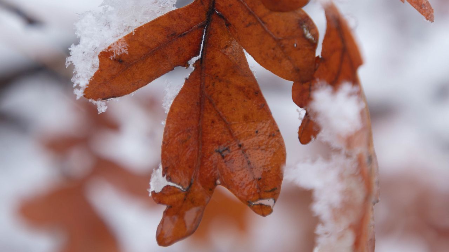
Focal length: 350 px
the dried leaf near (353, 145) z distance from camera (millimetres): 82
